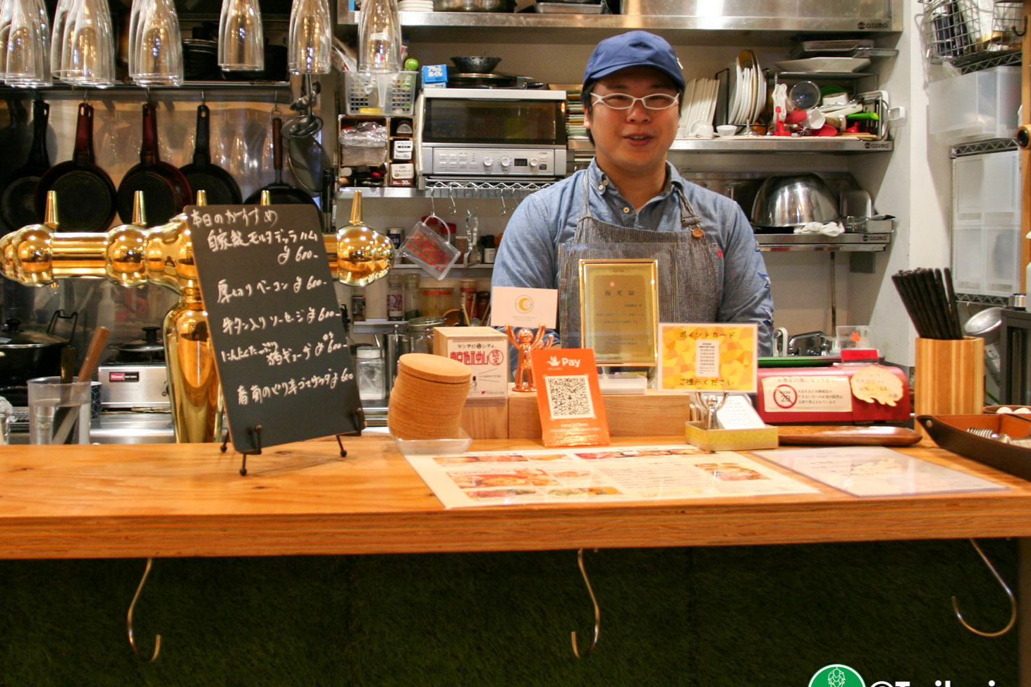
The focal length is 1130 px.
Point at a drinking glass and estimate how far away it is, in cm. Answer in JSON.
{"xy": [154, 26], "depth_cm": 137.1}
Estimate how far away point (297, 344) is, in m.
1.22
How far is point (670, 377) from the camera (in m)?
1.38
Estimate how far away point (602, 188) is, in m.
2.05
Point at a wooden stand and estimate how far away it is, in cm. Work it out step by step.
Location: (616, 412)
Endpoints: (508, 415), (687, 412)
Span in the image = √((687 - 508)² + (415 - 412)²) = 179 px
Physical span ≈ 21.8 cm
Depth = focal length · physical span / span in the image = 1130 · 21.8 / 179 = 137.6 cm
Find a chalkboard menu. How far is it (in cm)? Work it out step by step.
Location: (275, 324)
Endpoints: (244, 205), (303, 439)
Span in the image = √((303 - 244)² + (439 - 205)²) = 241 px
Physical span ≈ 26.1 cm
Depth = focal length · physical span / span in the image = 1130 · 26.1 / 241 = 122.4 cm
